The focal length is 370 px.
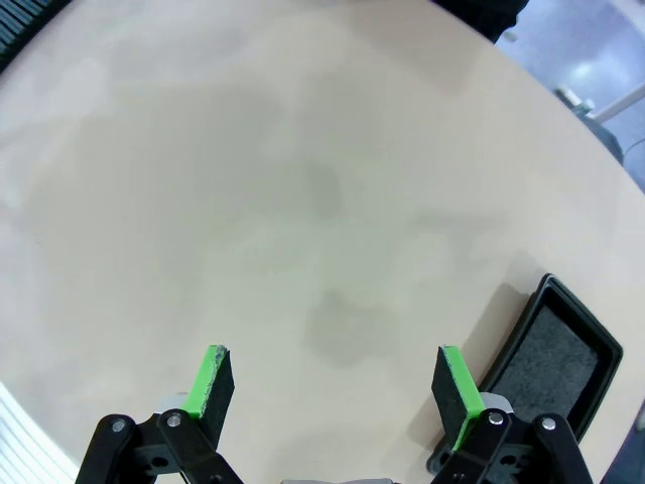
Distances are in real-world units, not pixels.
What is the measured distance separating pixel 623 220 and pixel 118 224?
20.32 inches

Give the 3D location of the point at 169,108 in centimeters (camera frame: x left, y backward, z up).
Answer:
(13.7, -28.7, 12.6)

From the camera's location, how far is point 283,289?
27.3cm

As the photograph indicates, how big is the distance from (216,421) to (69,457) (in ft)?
0.887

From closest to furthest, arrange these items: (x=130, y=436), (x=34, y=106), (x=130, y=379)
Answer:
1. (x=130, y=436)
2. (x=130, y=379)
3. (x=34, y=106)

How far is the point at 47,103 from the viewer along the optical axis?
0.277m

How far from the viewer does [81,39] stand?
0.953 feet

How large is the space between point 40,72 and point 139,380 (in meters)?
0.349

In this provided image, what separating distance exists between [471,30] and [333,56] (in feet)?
0.563

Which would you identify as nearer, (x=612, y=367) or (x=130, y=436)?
(x=130, y=436)

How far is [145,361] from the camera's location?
0.837 feet

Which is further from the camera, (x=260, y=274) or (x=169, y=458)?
(x=260, y=274)

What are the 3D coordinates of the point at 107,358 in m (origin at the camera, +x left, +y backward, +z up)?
(0.177, -0.252, -0.089)

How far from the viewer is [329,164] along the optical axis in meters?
0.291

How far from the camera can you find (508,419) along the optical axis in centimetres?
8.5

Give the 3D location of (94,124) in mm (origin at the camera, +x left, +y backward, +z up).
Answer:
(215, -278, 117)

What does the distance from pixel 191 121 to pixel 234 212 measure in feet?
0.304

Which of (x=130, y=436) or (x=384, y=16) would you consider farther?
(x=384, y=16)

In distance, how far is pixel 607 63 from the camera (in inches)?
53.34

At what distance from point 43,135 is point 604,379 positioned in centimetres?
60.0

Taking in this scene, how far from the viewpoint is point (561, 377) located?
0.266 m

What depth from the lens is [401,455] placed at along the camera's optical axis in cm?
25.9

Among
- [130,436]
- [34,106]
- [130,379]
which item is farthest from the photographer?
[34,106]
